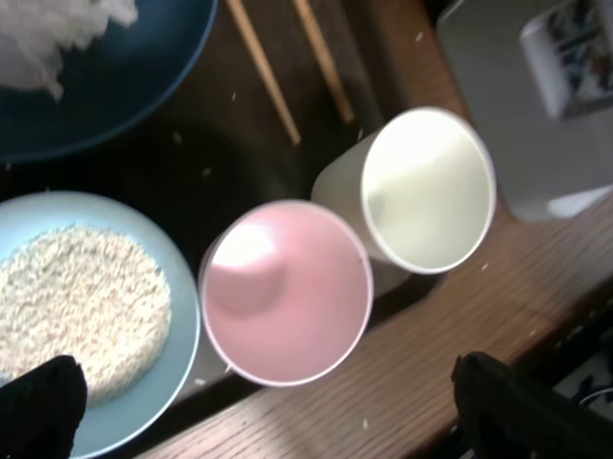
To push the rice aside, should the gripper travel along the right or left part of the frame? left
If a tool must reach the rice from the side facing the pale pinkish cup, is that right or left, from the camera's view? right
